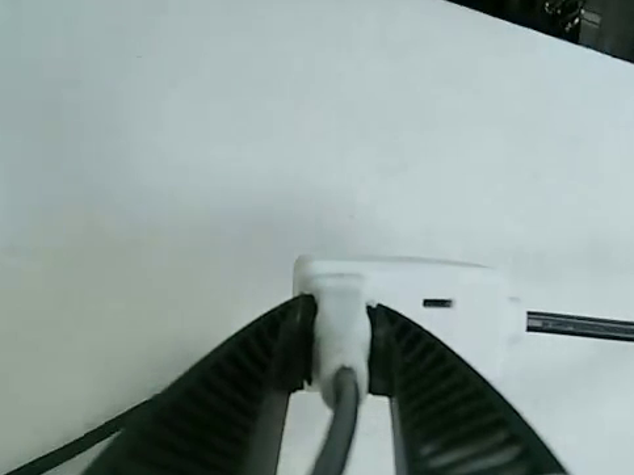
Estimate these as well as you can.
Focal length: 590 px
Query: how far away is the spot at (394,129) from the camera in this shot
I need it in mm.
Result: 252 millimeters, roughly.
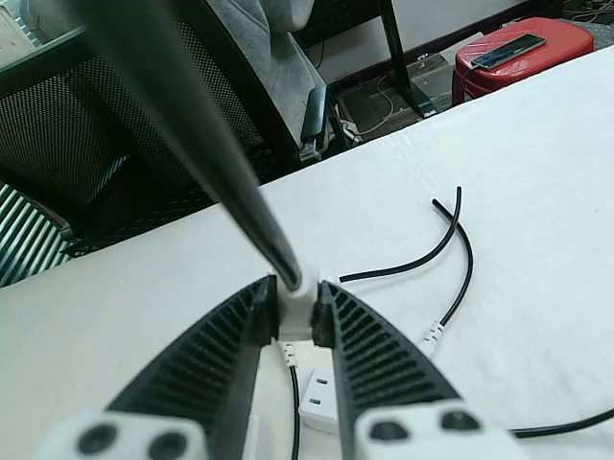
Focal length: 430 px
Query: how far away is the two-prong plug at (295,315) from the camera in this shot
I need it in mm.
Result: 130 millimeters, roughly.
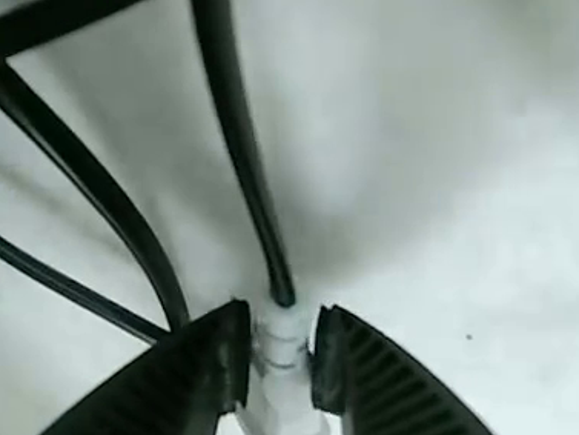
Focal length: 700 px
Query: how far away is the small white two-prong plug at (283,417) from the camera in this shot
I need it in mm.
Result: 134 millimeters, roughly.
